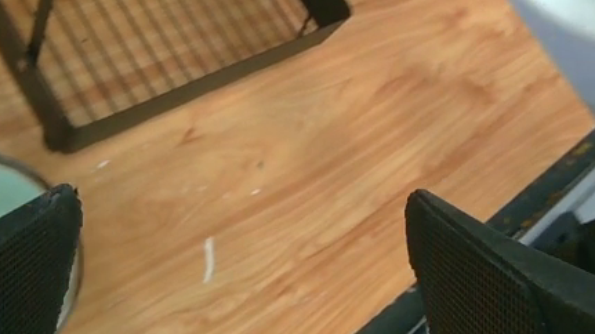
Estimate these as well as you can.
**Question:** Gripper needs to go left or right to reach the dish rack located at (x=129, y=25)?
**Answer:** left

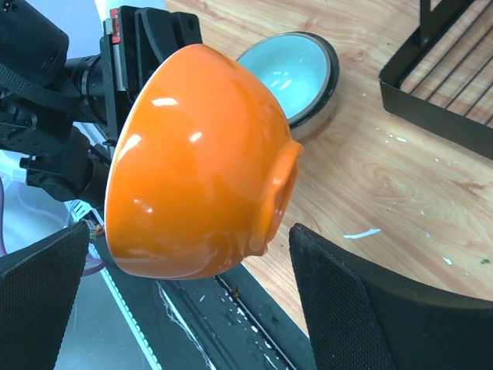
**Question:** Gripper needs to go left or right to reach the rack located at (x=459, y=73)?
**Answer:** right

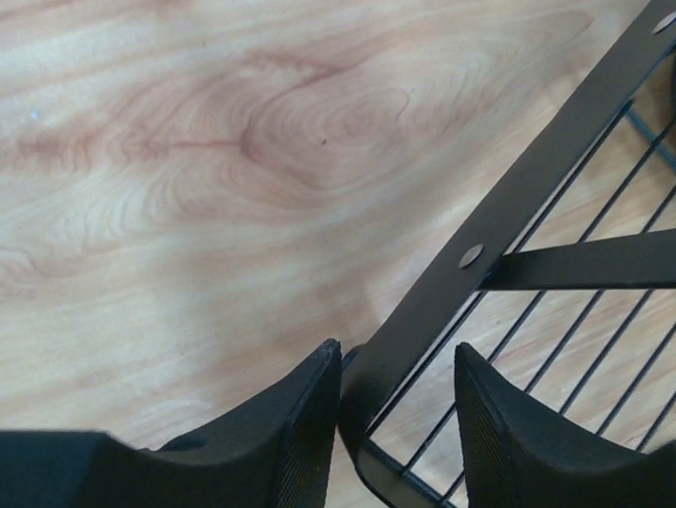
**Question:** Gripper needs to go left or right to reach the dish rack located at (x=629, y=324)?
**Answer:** right

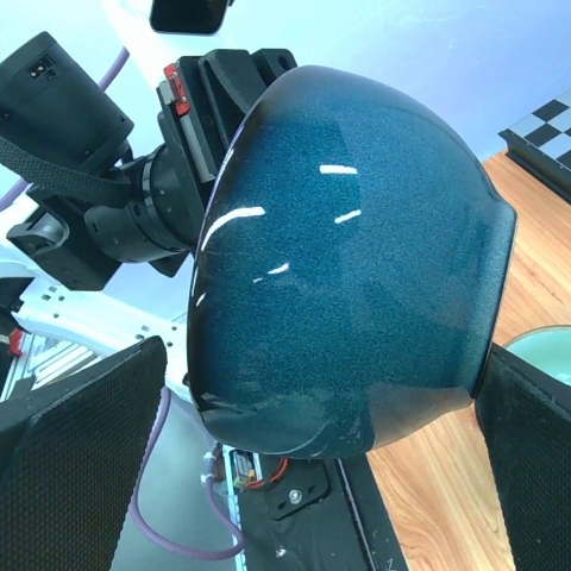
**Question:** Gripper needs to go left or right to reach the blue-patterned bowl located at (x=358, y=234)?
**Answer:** right

